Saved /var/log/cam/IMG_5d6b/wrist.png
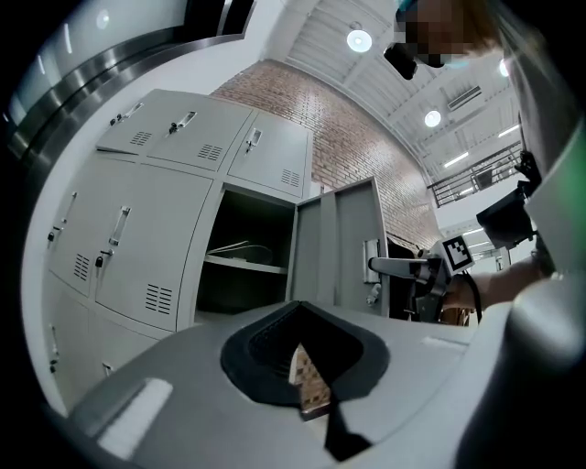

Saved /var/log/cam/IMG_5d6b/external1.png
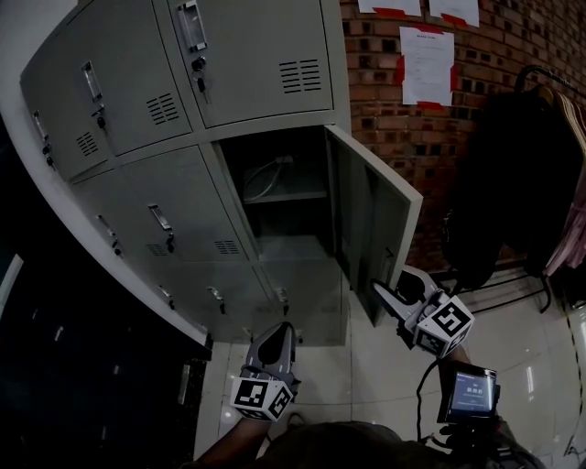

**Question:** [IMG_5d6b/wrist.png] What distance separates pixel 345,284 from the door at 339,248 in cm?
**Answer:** 8.5 cm

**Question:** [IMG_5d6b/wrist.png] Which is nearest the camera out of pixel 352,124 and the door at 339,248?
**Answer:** the door at 339,248

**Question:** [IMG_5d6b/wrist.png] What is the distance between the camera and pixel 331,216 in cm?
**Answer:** 35.2 cm

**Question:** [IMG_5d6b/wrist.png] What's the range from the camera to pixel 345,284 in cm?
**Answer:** 28.6 cm

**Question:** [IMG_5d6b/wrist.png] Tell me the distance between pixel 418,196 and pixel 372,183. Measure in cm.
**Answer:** 327.2 cm

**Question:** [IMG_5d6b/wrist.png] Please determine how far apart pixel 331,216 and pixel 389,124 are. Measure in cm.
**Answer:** 470.5 cm

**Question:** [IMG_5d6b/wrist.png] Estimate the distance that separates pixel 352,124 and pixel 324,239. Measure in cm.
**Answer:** 250.6 cm

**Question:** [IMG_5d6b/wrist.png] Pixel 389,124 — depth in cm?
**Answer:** 284.9 cm

